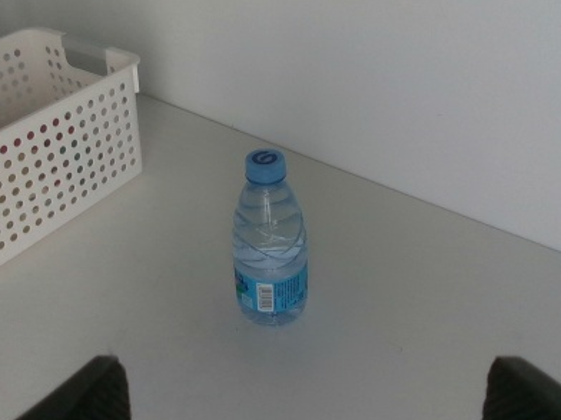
farther from viewpoint point (467, 415) vs point (106, 325): Point (106, 325).
depth reading for point (544, 110): 22.9 inches.
point (223, 272) z-depth: 25.4 inches.
distance camera to point (455, 13): 23.0 inches.
Euclidean distance point (106, 325) to point (223, 272): 4.9 inches.
point (331, 240) camera depth: 26.7 inches.
